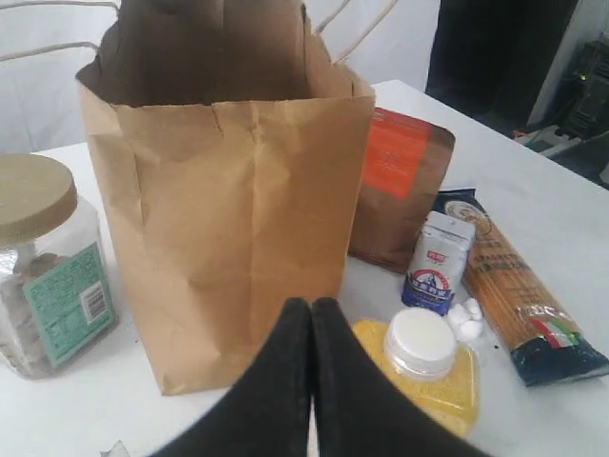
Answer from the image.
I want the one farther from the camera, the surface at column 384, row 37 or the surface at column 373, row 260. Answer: The surface at column 384, row 37.
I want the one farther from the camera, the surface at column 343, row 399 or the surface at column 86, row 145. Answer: The surface at column 86, row 145.
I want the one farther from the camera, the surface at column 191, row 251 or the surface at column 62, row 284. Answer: The surface at column 62, row 284.
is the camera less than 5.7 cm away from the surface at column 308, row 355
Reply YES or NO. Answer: NO.
